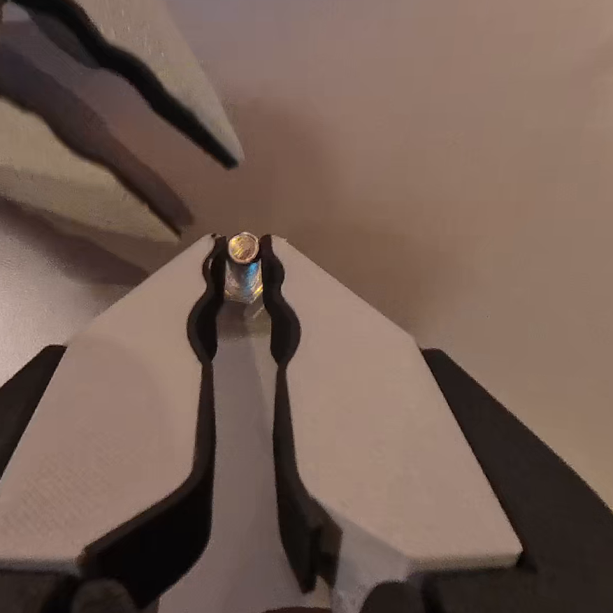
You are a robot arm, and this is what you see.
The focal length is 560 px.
[request] How far back from the lens is pixel (x=283, y=45), in cm?
[reply] 22.4cm
[request] Distance of pixel (x=177, y=3) from the lens, in cm?
[reply] 22.8cm
[request] Distance of pixel (x=166, y=47) from the lens, in cm?
[reply] 13.0cm
[request] I want to know how far pixel (x=436, y=555) is from the camera. [cm]
[reply] 6.7cm
[request] Is distance camera to pixel (x=429, y=309) smaller than 9.7cm? Reply YES or NO.
[reply] NO
[request] How far is pixel (x=396, y=461) from pixel (x=94, y=161), in cm?
[reply] 9.5cm
[request] Pixel (x=94, y=161): how much farther than pixel (x=396, y=461), in cm?
[reply] 4.8cm
[request] How far is pixel (x=177, y=3) located from pixel (x=283, y=45), in cm?
[reply] 5.0cm
